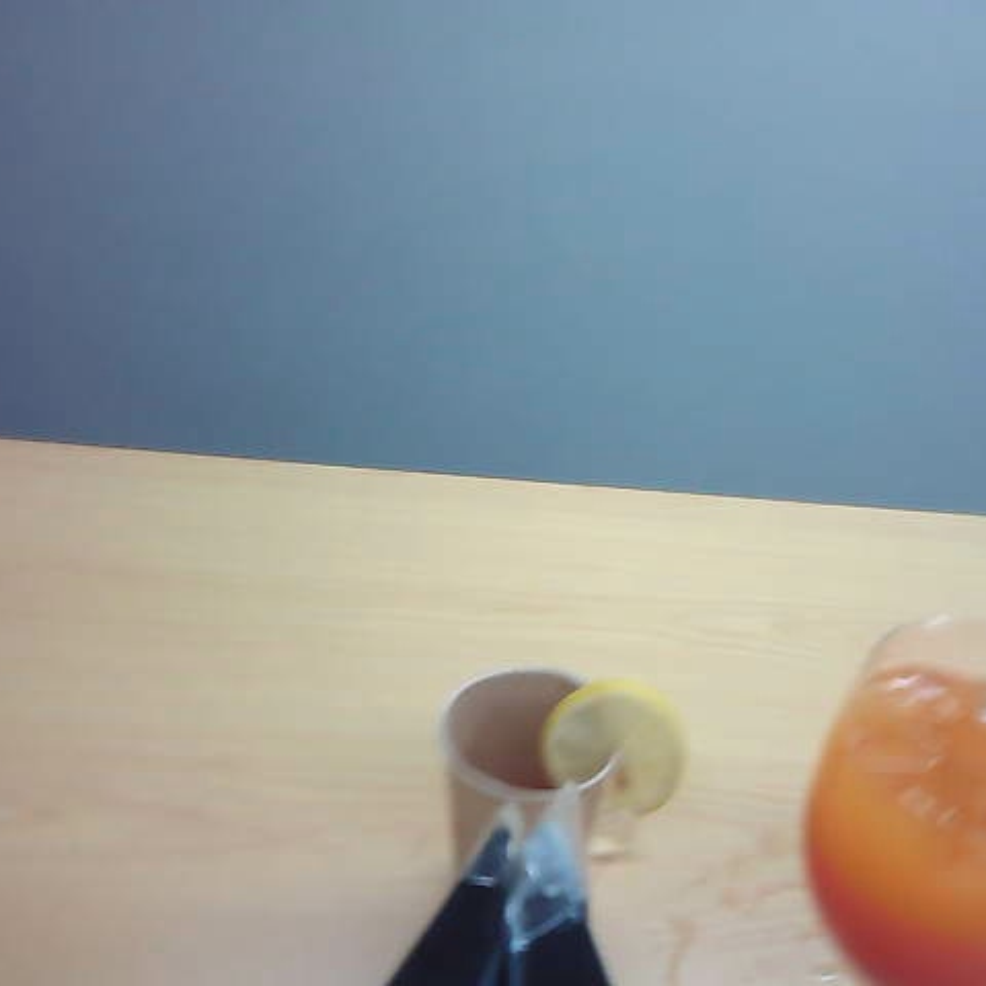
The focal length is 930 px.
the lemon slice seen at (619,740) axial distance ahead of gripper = 212 millimeters
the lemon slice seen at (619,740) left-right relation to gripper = Right
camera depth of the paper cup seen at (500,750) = 408 millimeters
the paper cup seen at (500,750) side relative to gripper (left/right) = Left
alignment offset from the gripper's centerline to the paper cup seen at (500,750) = 41 millimeters to the left, 216 millimeters down
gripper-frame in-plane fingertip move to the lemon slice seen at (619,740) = 11 millimeters to the right, 185 millimeters down
